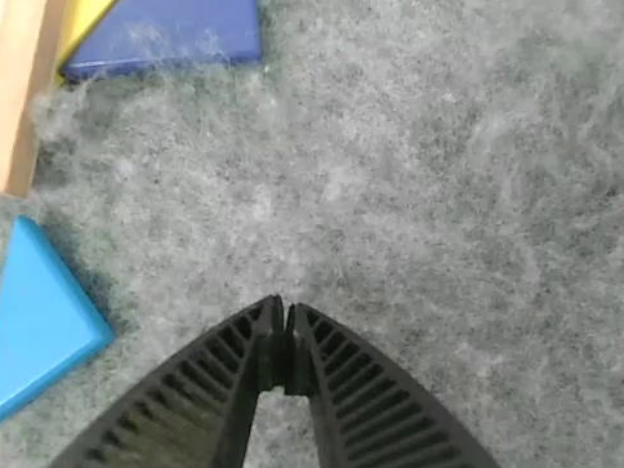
The surface at (337, 369) or the surface at (129, 350): which one is farther away from the camera?
=> the surface at (129, 350)
I'd like the distance from the camera to the surface at (405, 308). Give it in centimetres.
=> 13.9 centimeters
Could you check which is nearer to the camera, the surface at (397, 400) or the surface at (90, 306)?
=> the surface at (397, 400)
